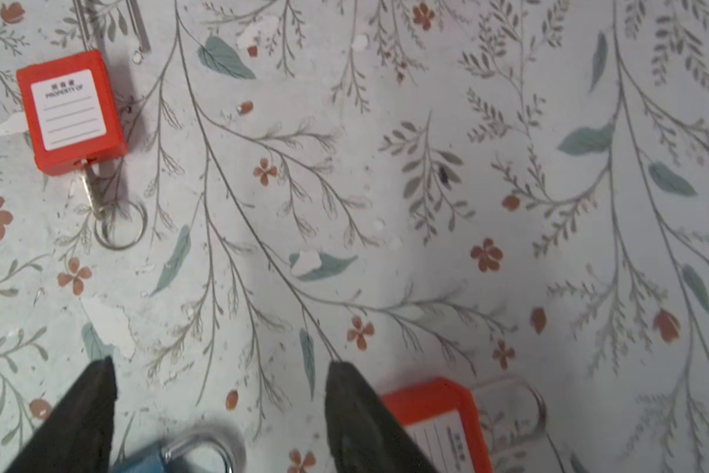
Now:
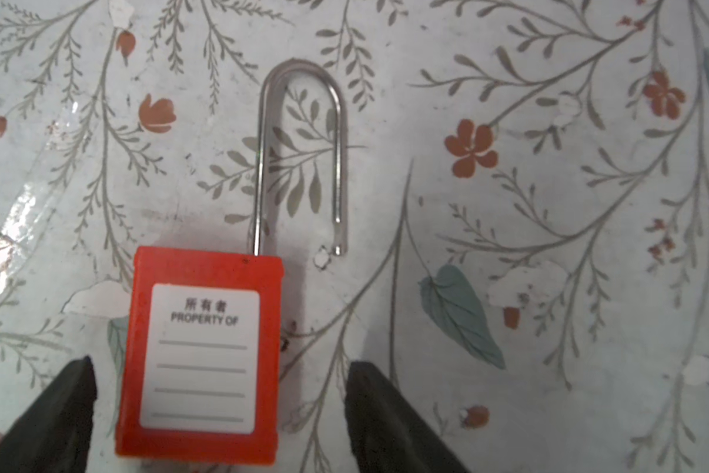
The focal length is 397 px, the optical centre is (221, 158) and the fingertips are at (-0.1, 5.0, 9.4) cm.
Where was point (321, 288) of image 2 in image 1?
[141, 73]
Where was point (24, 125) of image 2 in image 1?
out of view
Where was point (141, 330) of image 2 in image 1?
[31, 107]
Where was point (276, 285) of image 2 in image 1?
[100, 63]
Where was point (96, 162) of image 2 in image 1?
out of view
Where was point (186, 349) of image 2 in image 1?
[59, 108]
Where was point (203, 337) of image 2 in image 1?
[66, 100]
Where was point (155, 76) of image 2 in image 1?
out of view
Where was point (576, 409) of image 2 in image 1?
[299, 84]
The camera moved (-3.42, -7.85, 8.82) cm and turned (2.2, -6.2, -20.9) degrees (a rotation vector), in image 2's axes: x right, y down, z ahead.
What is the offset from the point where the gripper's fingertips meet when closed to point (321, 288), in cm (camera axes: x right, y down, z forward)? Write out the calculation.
Same point in image 1: (141, 73)
Lens distortion: small
Without the rotation = (141, 73) rotated by (-2.2, 6.2, 20.9) degrees = (216, 75)
Disparity in y = 75 - 288 = -213 px
Pixels from centre = 75 - 158 = -83 px
Depth = (focal length × move down - pixels from centre × move ahead) / disparity = (397 × (-7.85) - (-83) × 8.82) / (-213) = (-3116.45 - (-732.06)) / (-213) = -2384.39 / (-213) = 11.2 cm
Right of the camera ≈ 2.8 cm
Down from the camera ≈ 3.4 cm
Offset = (right, down, depth) - fingertips = (2.8, 3.4, 11.2) - (-0.1, 5.0, 9.4) = (2.9, -1.6, 1.8) cm
Between the fingers? no
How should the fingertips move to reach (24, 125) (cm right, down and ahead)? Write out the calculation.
Same point in image 1: out of view, so can't triangulate
Estimated depth ≈ 12.4 cm
Right of the camera = (x - centre x) × depth / focal length = (24 - 221) × 12.4 / 397 = -6.2 cm
Down from the camera = (y - centre y) × depth / focal length = (125 - 158) × 12.4 / 397 = -1.0 cm
Offset = (right, down, depth) - fingertips = (-6.2, -1.0, 12.4) - (-0.1, 5.0, 9.4) = (-6.1, -6.0, 3.0) cm
Between the fingers? no
